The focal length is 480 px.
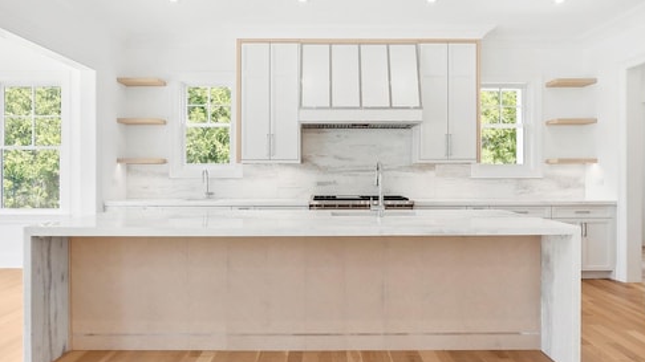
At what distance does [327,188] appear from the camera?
541cm

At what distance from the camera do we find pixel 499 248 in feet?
9.37

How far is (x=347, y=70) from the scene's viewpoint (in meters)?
4.93

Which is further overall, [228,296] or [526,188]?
[526,188]

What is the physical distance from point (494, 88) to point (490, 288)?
3.26 m

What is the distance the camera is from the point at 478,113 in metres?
5.04

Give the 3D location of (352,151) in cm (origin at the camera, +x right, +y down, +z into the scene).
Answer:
(34, -33, 540)

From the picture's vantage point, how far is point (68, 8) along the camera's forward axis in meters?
4.34

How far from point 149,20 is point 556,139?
4603 mm

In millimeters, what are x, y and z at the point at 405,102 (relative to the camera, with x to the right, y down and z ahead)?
(844, -793, 4835)

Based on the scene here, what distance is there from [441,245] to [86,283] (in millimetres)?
2134

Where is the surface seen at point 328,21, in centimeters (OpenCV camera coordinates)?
(6, -162, 489)

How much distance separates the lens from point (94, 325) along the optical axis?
293 centimetres

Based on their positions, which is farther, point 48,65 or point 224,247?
point 48,65

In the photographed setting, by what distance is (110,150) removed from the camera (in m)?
5.21

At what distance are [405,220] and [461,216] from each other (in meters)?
0.47

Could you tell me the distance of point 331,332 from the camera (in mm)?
2885

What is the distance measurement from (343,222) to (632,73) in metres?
4.06

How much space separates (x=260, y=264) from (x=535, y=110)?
3949 millimetres

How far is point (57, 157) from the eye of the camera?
5547mm

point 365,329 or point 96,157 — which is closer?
point 365,329
